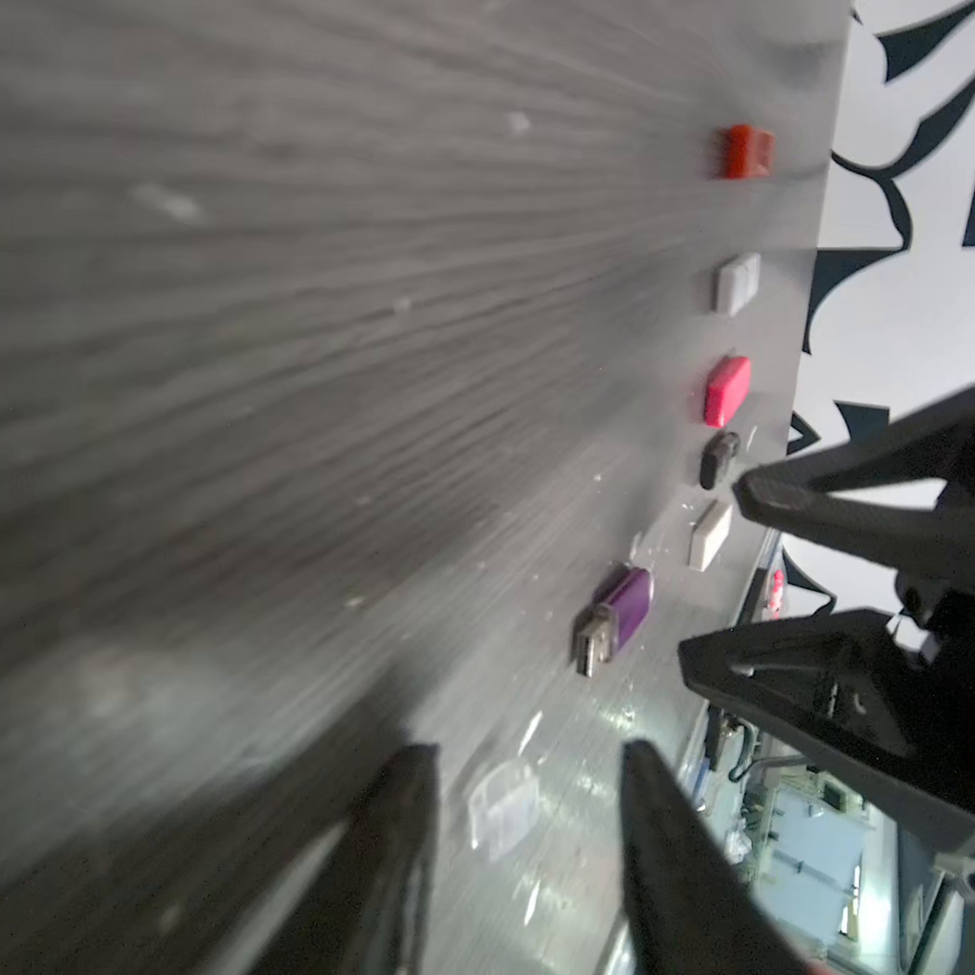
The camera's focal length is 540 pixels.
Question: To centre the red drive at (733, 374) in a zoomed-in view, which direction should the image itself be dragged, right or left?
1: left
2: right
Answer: 1

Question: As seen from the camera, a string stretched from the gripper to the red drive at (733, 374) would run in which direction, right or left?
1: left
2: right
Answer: 2

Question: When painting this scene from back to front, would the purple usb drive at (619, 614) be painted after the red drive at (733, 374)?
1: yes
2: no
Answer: 1

